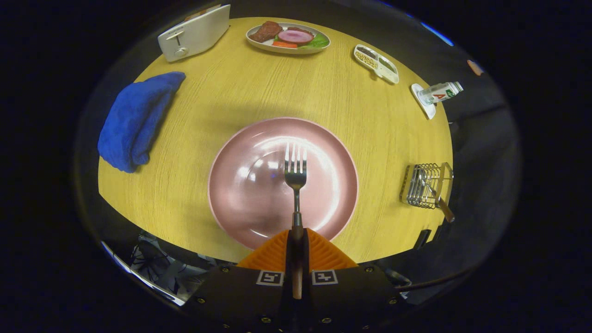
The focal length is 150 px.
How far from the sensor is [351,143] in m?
0.249

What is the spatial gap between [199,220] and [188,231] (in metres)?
0.037

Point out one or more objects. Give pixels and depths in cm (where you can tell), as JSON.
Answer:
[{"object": "wooden handle", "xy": [445, 209]}, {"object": "small divided tray", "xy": [375, 63]}, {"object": "wire cutlery holder", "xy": [425, 185]}, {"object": "steel fork", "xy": [295, 173], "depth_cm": 15.2}, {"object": "folded blue towel", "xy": [134, 120]}, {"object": "saucer", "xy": [427, 110]}]

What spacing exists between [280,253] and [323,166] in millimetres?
154

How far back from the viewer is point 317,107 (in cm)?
23.6

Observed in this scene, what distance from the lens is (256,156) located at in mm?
194

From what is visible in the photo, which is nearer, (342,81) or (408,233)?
(342,81)

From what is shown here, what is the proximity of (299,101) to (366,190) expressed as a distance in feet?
0.709

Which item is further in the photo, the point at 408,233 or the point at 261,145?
the point at 408,233

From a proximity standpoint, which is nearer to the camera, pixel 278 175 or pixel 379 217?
pixel 278 175

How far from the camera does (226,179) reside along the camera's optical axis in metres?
0.179

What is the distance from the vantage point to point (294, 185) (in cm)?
14.9

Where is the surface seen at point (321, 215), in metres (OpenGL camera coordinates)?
(0.033, -0.082, -0.216)

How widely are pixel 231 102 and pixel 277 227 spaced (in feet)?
0.760

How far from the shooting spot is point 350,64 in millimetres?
269

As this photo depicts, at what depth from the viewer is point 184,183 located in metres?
0.175

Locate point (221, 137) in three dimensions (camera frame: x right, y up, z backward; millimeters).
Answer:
(-116, 53, -194)

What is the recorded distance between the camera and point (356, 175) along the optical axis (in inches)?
8.15
